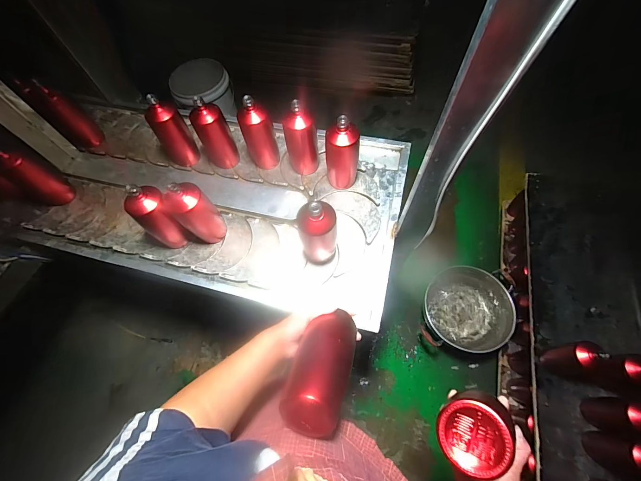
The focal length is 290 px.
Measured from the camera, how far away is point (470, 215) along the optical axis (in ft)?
5.589

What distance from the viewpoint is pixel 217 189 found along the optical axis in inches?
32.88

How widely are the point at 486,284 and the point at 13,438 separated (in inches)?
84.77

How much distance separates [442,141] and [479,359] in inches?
44.96

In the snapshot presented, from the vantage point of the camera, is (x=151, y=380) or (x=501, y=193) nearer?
(x=151, y=380)

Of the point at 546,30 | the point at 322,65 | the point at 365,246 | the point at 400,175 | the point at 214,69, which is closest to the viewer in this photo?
the point at 546,30

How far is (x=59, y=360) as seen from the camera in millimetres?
1407

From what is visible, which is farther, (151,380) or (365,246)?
(151,380)

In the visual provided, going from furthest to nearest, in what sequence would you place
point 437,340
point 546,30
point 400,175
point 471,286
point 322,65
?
point 322,65
point 471,286
point 437,340
point 400,175
point 546,30

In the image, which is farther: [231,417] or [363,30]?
[363,30]

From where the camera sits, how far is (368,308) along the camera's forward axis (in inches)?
26.41

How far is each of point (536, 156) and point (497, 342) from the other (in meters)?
1.002

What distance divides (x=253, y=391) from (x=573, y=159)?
1.660m

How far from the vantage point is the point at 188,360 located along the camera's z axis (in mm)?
1325

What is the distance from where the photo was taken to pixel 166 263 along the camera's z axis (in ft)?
2.477

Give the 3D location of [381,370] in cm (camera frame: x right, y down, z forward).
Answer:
(25.9, 55.1, 125.4)

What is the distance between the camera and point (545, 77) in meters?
1.413

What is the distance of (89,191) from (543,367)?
1494 millimetres

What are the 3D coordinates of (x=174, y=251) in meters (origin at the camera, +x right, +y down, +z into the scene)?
(-0.388, 0.029, 0.782)

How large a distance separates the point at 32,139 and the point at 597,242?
1.865m

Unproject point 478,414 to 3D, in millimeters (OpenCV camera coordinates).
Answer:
(170, 186, 317)

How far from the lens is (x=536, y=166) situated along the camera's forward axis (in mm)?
1530

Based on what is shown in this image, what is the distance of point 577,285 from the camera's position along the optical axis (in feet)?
3.415
